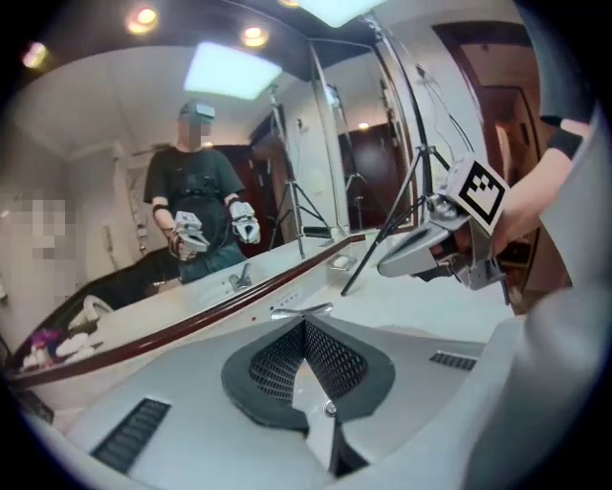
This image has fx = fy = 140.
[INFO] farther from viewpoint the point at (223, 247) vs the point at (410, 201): The point at (223, 247).
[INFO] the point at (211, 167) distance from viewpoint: 68.3 centimeters.
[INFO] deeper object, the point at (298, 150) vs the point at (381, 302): The point at (298, 150).
